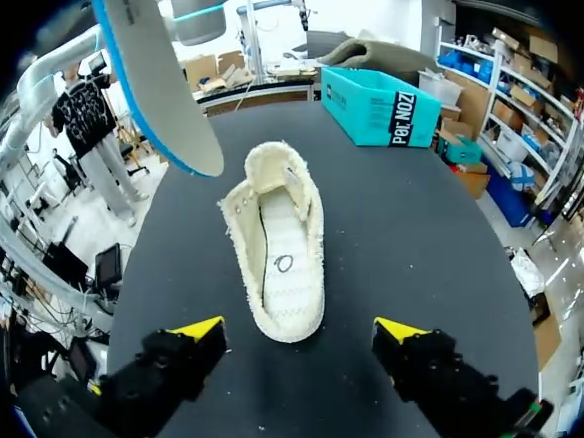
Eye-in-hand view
Q: Is the spot at pixel <299, 144> less than 30 centimeters from the camera?
A: No
Q: Compare the depth of the spot at pixel <263, 81> and the spot at pixel <186, 207>; which is closer to the camera?
A: The spot at pixel <186, 207>
Q: How much more distant from the viewpoint is the spot at pixel <331, 185> than the spot at pixel <461, 325> in centimeters?
A: Approx. 18.3 centimeters
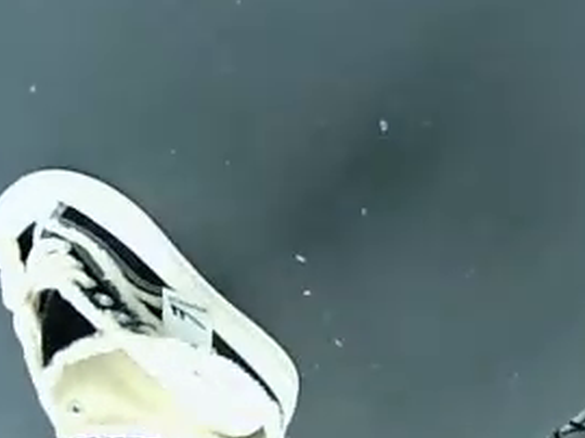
Q: Is the spot at pixel <557, 423> less than 10 centimeters from the camera?
A: No
Q: Compare the depth of the spot at pixel <100, 144> and the spot at pixel <228, 382>; which is closer to the camera?
A: The spot at pixel <228, 382>
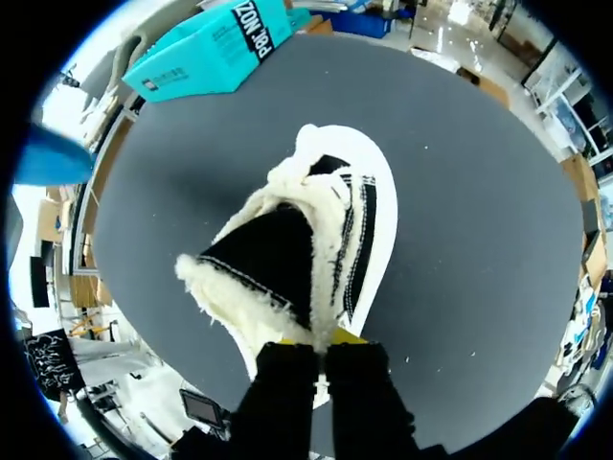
Q: Is the spot at pixel <397, 379> less than 45 centimeters from the camera?
A: Yes
Q: Compare the depth of the spot at pixel <245, 135> and the spot at pixel <400, 312>; which is closer to the camera?
A: The spot at pixel <400, 312>
